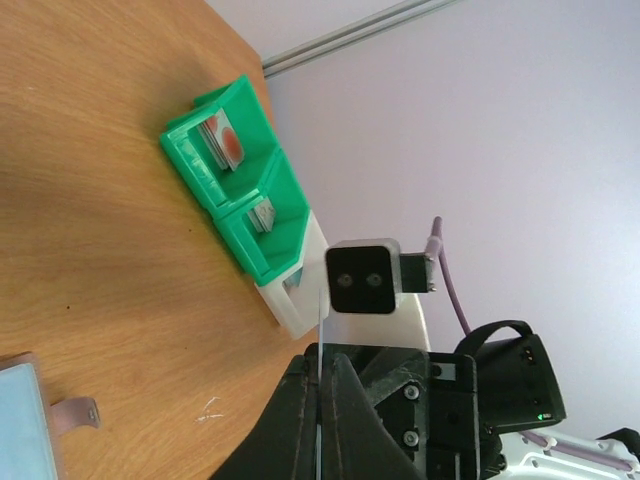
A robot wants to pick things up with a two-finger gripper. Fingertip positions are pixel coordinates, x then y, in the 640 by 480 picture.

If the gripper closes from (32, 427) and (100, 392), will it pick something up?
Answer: Yes

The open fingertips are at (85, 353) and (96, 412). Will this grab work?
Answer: No

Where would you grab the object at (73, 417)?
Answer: [[66, 382], [77, 445]]

